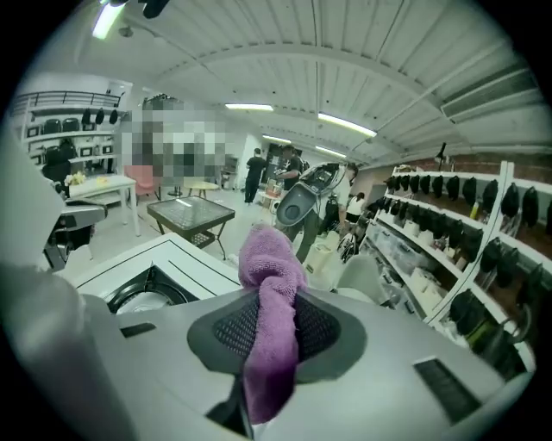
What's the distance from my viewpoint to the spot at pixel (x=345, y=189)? 131.9 centimeters
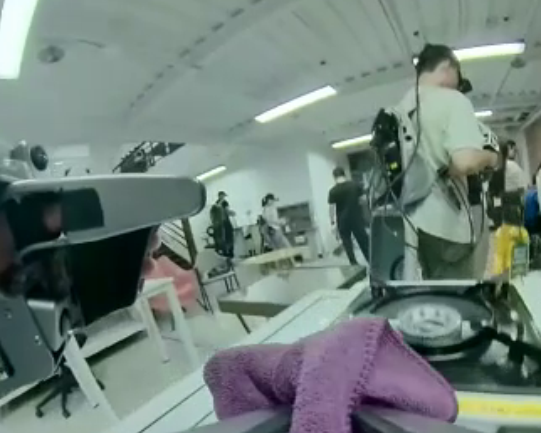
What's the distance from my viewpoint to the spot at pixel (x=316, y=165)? 579.1 centimeters
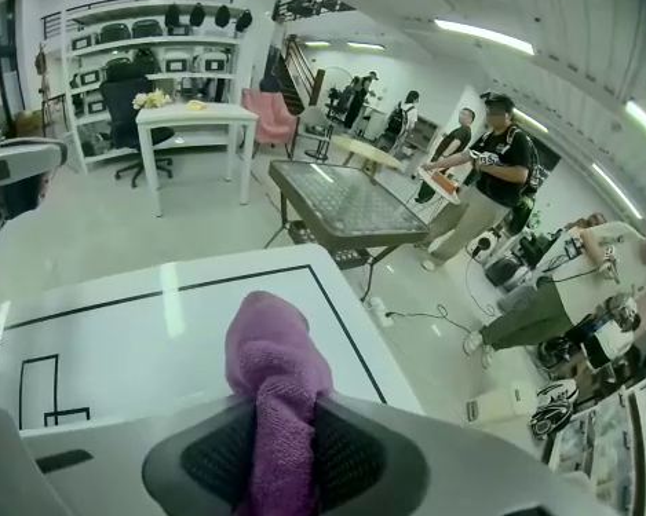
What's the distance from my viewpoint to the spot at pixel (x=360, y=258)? 117.1 centimeters
